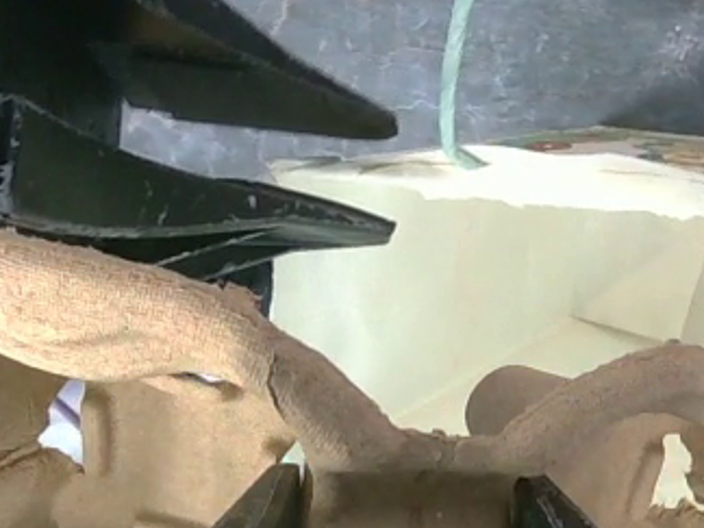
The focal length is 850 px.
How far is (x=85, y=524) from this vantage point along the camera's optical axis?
0.564ft

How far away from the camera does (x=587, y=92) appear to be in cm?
47.1

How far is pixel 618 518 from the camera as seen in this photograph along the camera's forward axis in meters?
0.156

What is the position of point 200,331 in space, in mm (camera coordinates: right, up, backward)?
(-19, -9, -110)

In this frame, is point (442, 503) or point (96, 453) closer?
point (442, 503)

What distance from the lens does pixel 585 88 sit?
1.545ft

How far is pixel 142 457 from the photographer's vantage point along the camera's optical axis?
167mm

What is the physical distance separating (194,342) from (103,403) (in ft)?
0.198

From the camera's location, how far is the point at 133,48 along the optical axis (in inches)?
8.16

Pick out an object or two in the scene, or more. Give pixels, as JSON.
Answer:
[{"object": "pale green handles", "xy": [459, 18]}]

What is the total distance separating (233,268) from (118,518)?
0.094 meters

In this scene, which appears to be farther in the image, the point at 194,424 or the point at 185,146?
the point at 185,146

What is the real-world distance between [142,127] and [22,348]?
0.600 m

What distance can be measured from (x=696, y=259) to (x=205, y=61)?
1.004ft

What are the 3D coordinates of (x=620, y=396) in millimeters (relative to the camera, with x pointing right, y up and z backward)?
(40, -20, -124)

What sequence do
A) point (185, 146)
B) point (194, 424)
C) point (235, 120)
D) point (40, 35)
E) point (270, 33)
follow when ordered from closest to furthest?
point (194, 424)
point (40, 35)
point (235, 120)
point (270, 33)
point (185, 146)

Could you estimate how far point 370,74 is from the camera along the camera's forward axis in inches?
21.94

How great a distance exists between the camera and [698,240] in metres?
0.427
